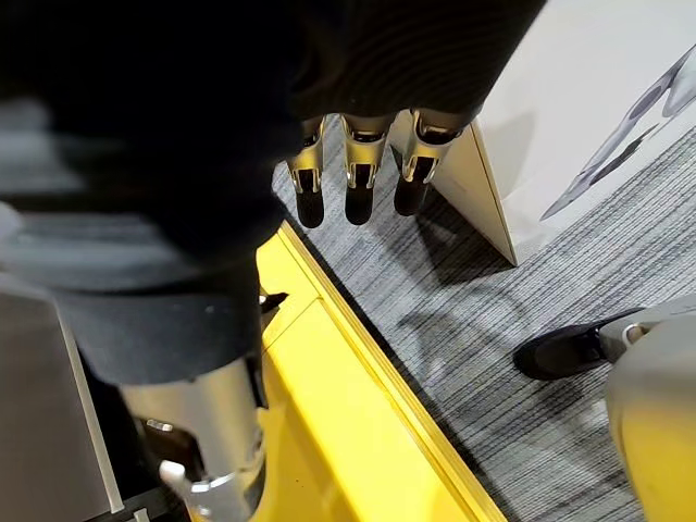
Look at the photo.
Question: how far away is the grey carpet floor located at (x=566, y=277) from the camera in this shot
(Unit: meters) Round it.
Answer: approx. 0.51 m

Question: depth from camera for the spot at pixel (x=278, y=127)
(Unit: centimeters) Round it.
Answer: approx. 5 cm

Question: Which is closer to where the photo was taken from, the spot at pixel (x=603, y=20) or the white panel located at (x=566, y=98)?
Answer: the spot at pixel (x=603, y=20)

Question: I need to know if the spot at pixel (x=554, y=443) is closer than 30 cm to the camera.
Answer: no

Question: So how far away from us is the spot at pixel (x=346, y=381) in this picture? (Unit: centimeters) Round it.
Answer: approx. 44 cm

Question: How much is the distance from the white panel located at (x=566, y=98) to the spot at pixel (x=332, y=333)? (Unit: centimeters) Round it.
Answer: approx. 36 cm

